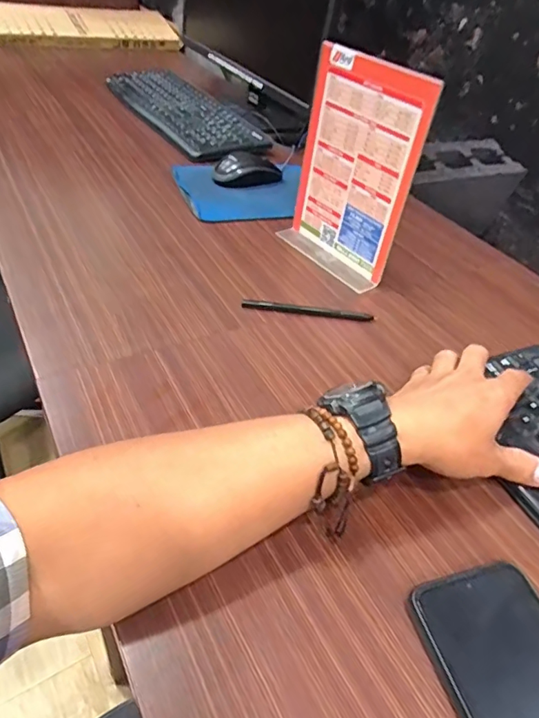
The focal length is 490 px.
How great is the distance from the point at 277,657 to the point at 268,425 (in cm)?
12.6

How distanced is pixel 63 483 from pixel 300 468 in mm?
127

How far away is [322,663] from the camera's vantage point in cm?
26.8

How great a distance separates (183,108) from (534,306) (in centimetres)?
70.0

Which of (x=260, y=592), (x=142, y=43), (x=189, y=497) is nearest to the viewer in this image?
(x=189, y=497)

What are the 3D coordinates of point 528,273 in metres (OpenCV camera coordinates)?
(0.334, -0.111, 0.634)

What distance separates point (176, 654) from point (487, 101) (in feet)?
2.46

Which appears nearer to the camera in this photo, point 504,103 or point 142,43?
point 504,103

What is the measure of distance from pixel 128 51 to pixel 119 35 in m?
0.04

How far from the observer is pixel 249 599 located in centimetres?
28.8

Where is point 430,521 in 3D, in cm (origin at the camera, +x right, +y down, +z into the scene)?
(11.3, 11.4, 34.4)

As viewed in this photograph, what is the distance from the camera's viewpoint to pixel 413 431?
0.30 metres

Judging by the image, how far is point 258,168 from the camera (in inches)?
28.69

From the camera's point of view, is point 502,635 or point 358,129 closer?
point 502,635

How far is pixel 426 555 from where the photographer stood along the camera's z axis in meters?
0.32

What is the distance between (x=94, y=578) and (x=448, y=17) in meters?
0.82

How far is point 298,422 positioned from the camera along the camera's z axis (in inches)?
11.72

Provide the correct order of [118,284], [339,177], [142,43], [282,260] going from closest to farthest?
[118,284]
[339,177]
[282,260]
[142,43]

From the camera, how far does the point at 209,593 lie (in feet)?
0.94

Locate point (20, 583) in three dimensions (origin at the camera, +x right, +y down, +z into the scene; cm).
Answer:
(-11.8, 10.6, 23.2)

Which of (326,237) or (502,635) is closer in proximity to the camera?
(502,635)

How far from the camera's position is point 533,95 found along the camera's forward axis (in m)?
0.62

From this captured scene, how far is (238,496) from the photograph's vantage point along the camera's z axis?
10.47 inches
